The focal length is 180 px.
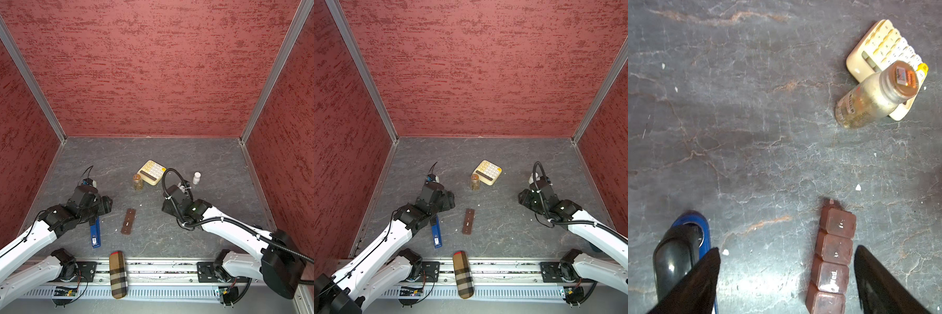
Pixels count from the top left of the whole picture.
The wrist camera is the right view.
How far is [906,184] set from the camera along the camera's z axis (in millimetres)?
286

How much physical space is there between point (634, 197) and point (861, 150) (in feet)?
0.943

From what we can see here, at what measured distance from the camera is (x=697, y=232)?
15.9cm

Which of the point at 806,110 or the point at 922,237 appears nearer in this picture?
the point at 806,110

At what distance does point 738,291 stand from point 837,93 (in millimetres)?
277

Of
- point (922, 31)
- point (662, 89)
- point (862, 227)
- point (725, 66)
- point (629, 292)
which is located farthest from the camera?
point (922, 31)

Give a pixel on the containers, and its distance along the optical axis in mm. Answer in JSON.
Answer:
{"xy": [835, 250], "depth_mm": 211}

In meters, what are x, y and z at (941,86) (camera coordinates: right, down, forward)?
(0.314, -0.131, 0.349)

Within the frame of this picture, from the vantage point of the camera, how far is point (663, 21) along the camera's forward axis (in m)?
0.213

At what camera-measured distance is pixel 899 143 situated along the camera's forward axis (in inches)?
11.59

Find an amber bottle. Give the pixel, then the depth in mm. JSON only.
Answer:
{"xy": [872, 100], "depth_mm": 201}

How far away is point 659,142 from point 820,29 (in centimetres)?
27.5

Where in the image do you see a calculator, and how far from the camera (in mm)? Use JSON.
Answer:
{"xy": [886, 51], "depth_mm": 282}

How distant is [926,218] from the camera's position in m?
0.288

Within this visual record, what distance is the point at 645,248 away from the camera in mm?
177

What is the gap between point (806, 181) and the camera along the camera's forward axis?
23.7 cm

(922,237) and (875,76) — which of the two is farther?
(922,237)

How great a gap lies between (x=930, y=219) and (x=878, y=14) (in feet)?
1.154

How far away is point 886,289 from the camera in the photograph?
6.6cm

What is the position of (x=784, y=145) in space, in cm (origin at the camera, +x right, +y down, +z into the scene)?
(-0.1, -1.5, 23.5)
